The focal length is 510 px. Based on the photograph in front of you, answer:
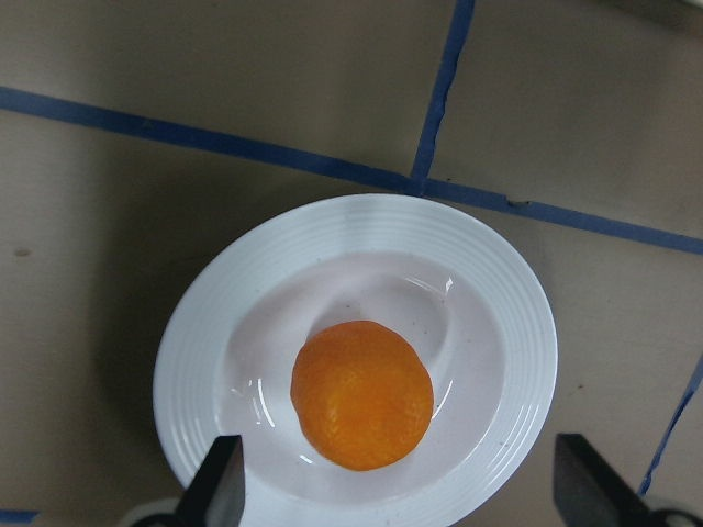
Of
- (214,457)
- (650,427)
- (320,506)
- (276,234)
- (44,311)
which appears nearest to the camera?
(214,457)

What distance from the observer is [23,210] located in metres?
0.248

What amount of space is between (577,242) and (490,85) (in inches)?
4.41

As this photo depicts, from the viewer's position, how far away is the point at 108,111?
241mm

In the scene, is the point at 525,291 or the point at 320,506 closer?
the point at 525,291

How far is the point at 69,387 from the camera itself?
282 millimetres

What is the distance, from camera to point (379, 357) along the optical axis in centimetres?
24.5

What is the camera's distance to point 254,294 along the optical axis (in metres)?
0.254

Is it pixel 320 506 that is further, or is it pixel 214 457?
pixel 320 506

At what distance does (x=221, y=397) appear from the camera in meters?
0.275

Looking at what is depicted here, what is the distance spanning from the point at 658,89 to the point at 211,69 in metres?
0.247

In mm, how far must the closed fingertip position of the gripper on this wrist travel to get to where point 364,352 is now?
88

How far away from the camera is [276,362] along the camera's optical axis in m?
0.293

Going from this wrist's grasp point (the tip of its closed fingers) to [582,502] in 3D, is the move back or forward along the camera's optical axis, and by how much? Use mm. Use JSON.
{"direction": "back", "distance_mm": 33}

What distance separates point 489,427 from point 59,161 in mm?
276

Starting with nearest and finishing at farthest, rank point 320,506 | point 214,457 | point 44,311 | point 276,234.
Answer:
point 214,457, point 276,234, point 44,311, point 320,506

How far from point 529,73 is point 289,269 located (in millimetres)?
166

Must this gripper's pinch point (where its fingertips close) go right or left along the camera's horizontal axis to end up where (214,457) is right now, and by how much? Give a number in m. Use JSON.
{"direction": "left", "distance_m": 0.048}

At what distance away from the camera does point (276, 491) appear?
29.9 centimetres

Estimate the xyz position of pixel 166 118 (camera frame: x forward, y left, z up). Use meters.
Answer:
(0.247, 0.091, 0.072)

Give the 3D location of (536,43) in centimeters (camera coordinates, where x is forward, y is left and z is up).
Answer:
(26.8, -9.6, 11.7)

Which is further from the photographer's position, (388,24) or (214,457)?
(388,24)

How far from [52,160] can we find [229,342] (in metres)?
0.122

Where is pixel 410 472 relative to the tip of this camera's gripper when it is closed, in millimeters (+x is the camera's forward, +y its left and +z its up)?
(160, -23, -73)

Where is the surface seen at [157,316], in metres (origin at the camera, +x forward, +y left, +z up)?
(0.278, 0.107, -0.028)

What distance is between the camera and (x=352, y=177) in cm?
27.3

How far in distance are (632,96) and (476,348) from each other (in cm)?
16.9
